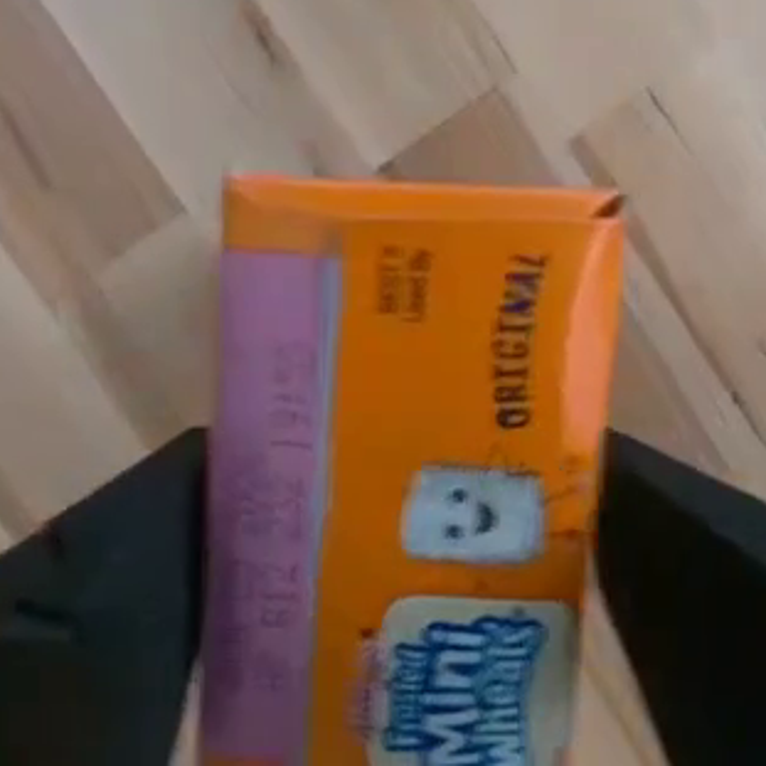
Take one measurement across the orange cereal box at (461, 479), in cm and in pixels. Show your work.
Real size ≈ 4.1 cm
Opposite edges: (209, 468), (598, 486)
Apparent size = √((598 - 209)² + (486 - 468)²) = 389 px
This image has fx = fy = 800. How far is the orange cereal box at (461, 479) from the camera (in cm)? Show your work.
Distance from the camera = focal length · real size / apparent size = 800 · 4.1 / 389 = 8.4 cm
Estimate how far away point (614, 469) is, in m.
0.093
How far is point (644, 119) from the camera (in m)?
0.199
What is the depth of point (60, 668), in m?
0.055
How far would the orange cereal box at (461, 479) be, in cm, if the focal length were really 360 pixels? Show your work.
Distance from the camera = focal length · real size / apparent size = 360 · 4.1 / 389 = 3.8 cm
